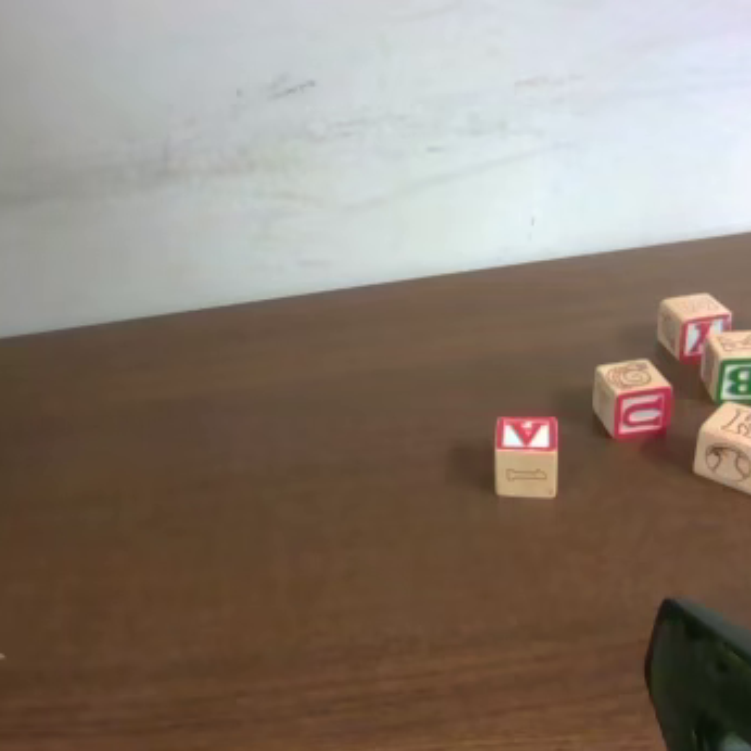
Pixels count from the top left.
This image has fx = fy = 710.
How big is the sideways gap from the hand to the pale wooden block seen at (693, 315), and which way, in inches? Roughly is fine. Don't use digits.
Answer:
Right nine inches
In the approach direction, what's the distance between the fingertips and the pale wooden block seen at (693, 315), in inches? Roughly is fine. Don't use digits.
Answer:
Thirteen inches
